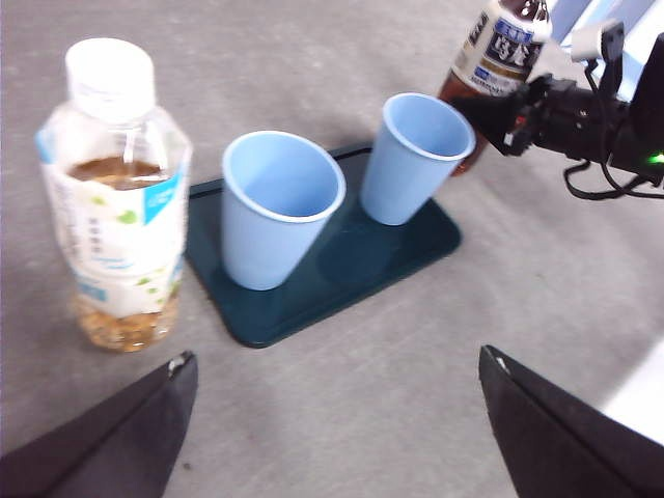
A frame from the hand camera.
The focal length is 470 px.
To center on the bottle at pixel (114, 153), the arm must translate left.
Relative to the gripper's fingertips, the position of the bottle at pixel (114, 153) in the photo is higher.
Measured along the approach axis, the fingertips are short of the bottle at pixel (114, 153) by 9.8 cm.
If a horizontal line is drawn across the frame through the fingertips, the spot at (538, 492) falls below it.
